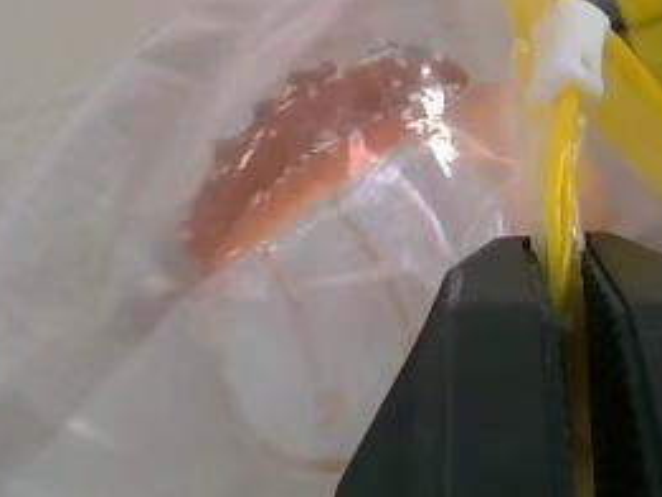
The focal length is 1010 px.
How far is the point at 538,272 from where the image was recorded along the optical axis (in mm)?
85

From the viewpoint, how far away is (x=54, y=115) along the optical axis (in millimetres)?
297

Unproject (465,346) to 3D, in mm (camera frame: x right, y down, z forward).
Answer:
(10, 7, 73)

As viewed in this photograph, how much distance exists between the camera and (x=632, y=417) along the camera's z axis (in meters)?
0.067

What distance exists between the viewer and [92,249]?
249mm

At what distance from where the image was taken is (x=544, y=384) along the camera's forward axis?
6.9cm

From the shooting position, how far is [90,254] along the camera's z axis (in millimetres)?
249

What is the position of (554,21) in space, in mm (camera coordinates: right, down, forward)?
(26, -26, 112)

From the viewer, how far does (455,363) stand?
2.83 inches

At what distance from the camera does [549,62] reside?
0.104 metres

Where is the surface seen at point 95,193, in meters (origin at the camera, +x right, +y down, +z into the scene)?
(-0.059, -0.014, 0.265)

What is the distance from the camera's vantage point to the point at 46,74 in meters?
0.313
